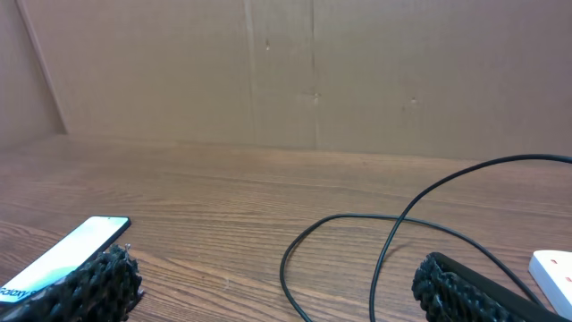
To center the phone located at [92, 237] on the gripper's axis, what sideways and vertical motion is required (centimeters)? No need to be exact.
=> It's 27 centimeters to the left and 20 centimeters down in the gripper's frame.
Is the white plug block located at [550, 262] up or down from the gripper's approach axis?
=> It's down.
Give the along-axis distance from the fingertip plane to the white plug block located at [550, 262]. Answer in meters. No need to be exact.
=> 0.15 meters along the approach axis.
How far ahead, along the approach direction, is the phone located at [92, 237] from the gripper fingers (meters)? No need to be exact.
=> 0.25 meters ahead.
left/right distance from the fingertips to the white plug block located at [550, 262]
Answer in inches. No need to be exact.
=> Approximately 10 inches to the right.
